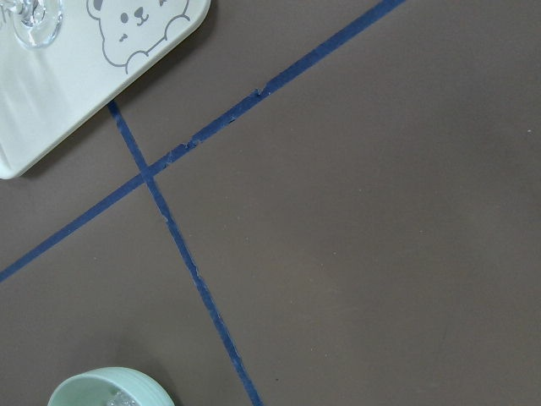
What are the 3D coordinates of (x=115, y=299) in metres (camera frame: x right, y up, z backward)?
(-0.154, -0.096, -0.386)

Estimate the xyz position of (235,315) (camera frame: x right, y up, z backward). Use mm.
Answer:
(-31, -99, -340)

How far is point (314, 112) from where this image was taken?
0.303m

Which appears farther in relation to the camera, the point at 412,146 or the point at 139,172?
the point at 139,172

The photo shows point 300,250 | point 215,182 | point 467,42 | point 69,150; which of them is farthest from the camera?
point 69,150

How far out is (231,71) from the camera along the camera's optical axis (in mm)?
325

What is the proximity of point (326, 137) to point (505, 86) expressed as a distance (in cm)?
12.3

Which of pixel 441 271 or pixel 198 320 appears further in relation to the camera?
pixel 198 320

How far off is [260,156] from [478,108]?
16.2 centimetres

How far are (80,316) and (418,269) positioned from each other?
0.335 meters

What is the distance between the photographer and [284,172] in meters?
0.315

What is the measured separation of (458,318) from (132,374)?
0.897 ft

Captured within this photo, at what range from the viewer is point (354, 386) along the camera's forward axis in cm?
30.8

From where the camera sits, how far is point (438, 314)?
0.282 metres

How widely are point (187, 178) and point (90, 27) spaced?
17.7 cm

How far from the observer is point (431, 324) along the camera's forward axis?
28.4 cm

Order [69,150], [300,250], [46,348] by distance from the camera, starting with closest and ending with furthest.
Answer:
1. [300,250]
2. [69,150]
3. [46,348]

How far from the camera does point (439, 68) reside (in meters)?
0.270

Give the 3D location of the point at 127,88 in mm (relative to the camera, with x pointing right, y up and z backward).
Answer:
(-134, 105, -363)

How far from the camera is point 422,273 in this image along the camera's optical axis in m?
0.284

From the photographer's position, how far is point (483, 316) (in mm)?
272

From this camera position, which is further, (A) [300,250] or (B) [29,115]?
(B) [29,115]

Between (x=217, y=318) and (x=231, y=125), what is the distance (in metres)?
0.169
